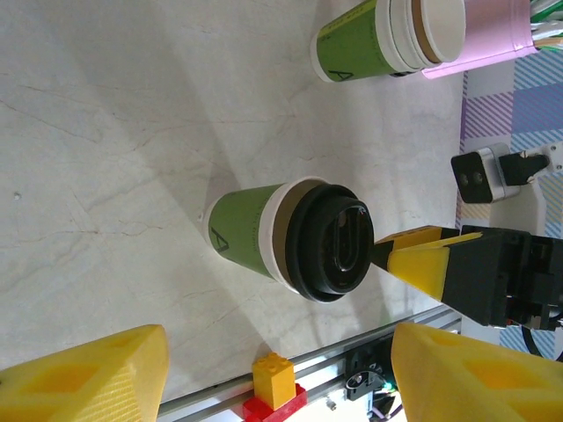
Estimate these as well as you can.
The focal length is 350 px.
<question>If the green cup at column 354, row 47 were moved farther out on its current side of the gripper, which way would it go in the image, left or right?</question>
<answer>right</answer>
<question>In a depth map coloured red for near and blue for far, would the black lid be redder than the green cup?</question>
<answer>yes</answer>
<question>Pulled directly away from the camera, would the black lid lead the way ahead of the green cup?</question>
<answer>no</answer>
